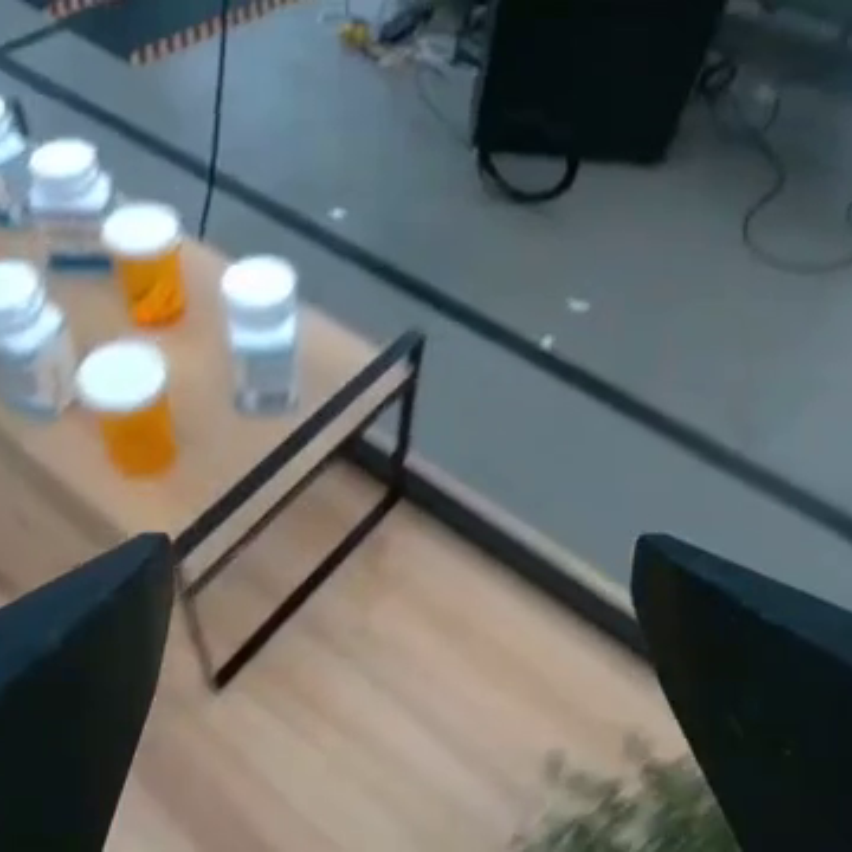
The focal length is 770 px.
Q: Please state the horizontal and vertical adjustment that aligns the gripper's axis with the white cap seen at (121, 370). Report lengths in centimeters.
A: 12.1 centimeters left, then 5.3 centimeters down
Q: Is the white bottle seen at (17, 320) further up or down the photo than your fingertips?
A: up
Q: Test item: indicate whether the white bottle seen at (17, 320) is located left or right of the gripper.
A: left
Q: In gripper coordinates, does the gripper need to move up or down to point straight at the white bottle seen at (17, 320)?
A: down
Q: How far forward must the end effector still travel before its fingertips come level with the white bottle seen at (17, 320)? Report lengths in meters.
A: 0.299 meters
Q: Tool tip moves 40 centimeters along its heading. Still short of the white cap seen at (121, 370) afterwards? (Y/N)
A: N
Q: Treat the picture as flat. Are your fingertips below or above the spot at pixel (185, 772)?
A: above
